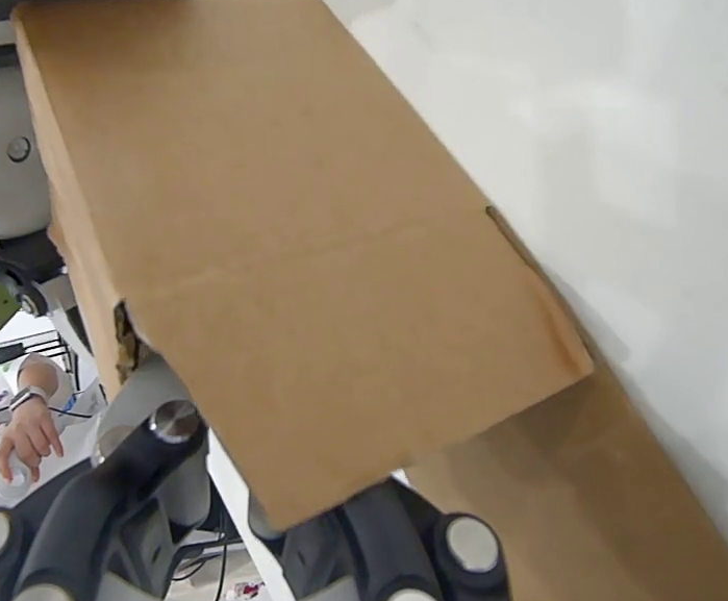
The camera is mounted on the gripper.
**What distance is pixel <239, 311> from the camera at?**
Around 8.1 cm.

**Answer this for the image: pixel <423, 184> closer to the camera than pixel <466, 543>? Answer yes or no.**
no

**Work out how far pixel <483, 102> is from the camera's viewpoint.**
I'd say 10.7 cm.

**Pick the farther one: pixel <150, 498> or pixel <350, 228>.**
Pixel <350, 228> is the farther one.

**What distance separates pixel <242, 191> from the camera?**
Estimated at 9.0 cm.

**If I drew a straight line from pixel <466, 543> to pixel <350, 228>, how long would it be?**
Around 5.6 cm, point to point.

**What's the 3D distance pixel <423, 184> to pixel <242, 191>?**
It's about 4.0 cm.

